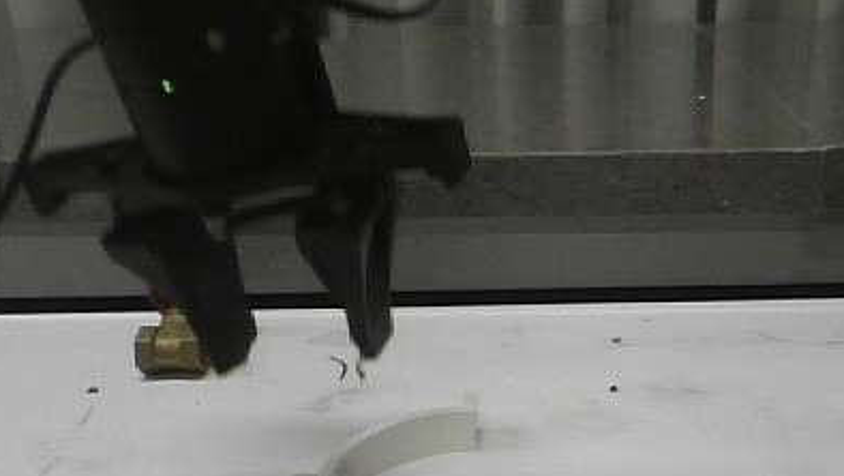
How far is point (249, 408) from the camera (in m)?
0.535
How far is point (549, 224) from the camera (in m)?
0.644
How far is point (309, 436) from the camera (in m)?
0.505
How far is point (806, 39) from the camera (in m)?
1.248
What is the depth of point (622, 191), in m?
0.625
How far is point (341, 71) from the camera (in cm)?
125.1
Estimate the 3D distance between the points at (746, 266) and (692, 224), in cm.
4.5
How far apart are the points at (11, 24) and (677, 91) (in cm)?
79.8
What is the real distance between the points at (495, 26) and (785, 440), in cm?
87.7
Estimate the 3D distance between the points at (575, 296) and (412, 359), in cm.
12.9
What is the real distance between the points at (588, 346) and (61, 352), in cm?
30.3
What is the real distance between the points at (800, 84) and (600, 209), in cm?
76.1
